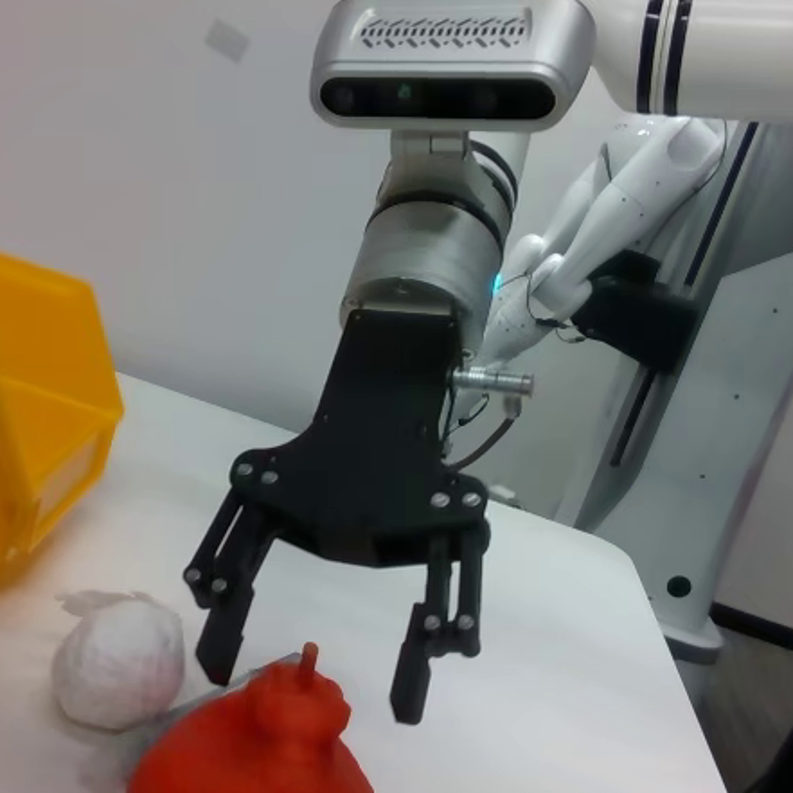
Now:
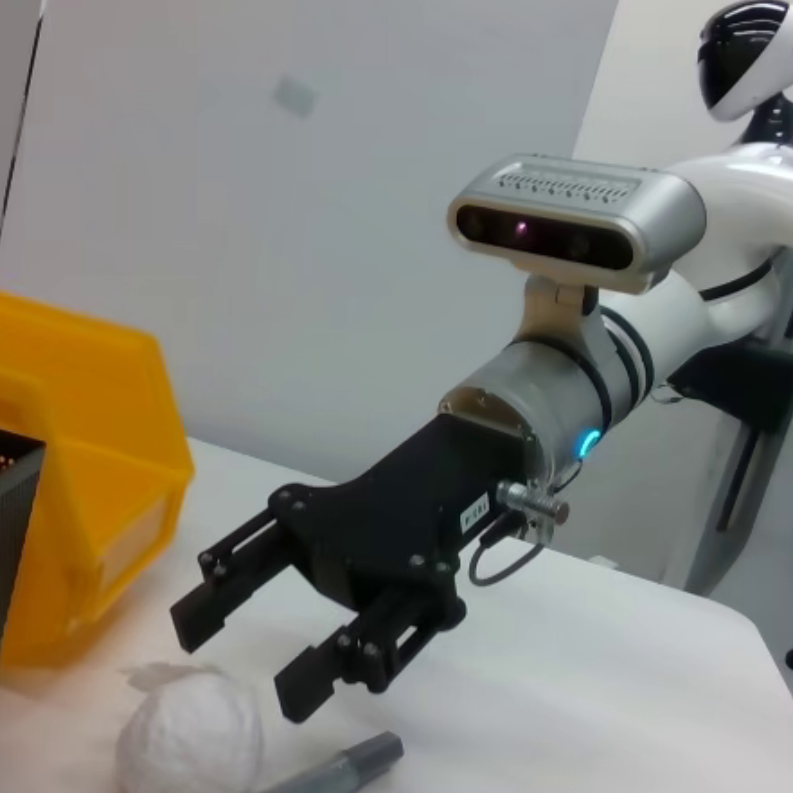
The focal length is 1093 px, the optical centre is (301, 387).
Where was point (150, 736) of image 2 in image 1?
[84, 655]
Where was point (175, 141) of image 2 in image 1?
[106, 80]
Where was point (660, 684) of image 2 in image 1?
[542, 611]
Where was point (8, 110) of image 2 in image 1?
out of view
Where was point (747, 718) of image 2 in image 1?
[616, 642]
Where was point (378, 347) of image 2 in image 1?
[299, 291]
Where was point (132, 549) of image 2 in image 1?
[65, 484]
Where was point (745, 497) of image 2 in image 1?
[639, 434]
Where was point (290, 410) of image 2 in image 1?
[213, 349]
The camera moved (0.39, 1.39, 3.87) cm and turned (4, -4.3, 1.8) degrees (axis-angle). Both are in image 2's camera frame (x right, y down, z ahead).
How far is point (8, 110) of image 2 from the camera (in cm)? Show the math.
In image 1: out of view, so can't triangulate
Depth: about 81.4 cm
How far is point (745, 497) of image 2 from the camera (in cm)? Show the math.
In image 1: (639, 434)
Lens distortion: small
Without the rotation = (639, 434) rotated by (-4, 4.3, -1.8) degrees = (736, 501)
Disparity in x = 736 - 745 = -9 px, too small to triangulate
Depth: about 197.5 cm
